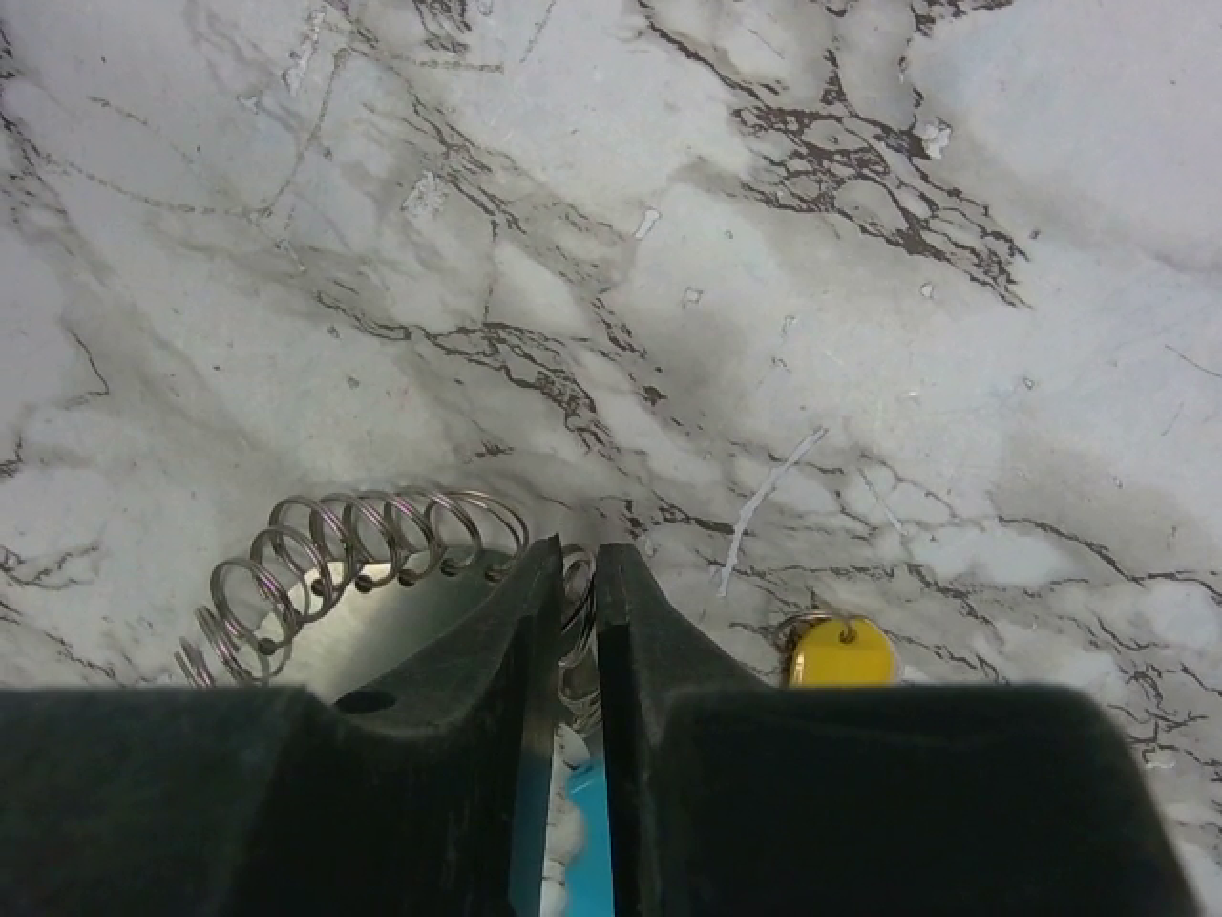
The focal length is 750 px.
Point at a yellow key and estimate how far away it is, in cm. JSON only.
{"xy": [837, 654], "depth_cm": 16.3}
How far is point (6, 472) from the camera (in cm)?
16.2
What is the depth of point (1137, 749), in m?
0.175
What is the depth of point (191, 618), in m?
0.169
